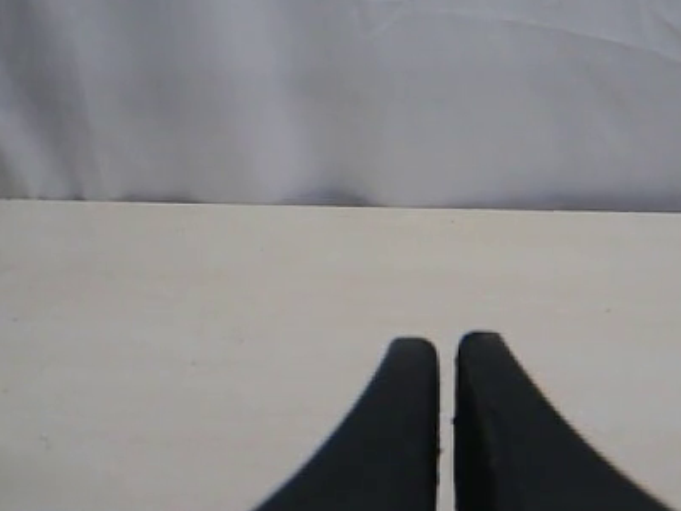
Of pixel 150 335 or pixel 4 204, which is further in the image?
pixel 4 204

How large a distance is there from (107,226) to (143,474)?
36.9 cm

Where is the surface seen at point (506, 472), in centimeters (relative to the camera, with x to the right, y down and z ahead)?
(1.6, 2.0, 7.9)

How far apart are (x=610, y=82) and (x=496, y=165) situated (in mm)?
123

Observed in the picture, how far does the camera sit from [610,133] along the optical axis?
2.309 feet

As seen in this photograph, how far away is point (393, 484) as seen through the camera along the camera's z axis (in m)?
0.08

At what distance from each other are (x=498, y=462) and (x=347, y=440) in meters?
0.02

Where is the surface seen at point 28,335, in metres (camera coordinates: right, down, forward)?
(-0.220, 0.056, 0.627)

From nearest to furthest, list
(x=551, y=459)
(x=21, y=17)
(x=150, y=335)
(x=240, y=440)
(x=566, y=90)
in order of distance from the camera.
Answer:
(x=551, y=459) → (x=240, y=440) → (x=150, y=335) → (x=566, y=90) → (x=21, y=17)

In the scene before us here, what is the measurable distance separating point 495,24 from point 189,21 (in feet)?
0.88

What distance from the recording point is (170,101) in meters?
0.79

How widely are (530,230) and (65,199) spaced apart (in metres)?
0.47

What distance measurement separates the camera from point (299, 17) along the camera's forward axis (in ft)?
2.36

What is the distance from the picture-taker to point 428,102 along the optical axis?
0.73m

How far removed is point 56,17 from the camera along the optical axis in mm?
773

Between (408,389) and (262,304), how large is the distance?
1.767ft

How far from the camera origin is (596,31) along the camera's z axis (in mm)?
667

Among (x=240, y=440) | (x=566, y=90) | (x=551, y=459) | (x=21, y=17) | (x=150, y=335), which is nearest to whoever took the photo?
(x=551, y=459)

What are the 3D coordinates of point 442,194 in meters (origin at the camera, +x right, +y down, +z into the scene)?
(0.094, -0.056, 0.767)

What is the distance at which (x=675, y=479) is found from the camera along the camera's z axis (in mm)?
424

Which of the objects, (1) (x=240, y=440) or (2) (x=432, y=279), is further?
(2) (x=432, y=279)

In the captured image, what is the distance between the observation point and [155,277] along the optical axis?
0.69 metres

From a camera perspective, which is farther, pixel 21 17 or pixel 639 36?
pixel 21 17
